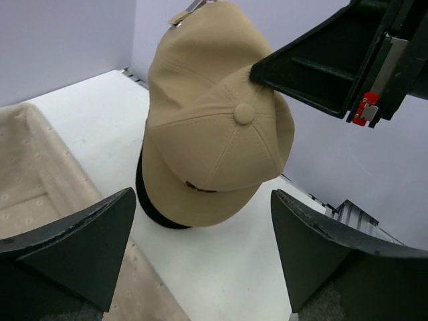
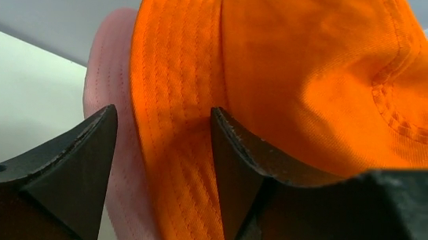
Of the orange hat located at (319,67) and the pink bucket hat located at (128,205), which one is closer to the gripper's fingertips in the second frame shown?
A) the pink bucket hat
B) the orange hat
A
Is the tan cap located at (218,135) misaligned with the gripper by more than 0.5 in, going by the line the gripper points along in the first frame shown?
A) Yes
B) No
A
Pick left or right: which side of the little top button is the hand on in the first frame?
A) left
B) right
A
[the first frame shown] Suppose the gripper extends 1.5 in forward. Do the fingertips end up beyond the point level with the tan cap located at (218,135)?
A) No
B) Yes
A
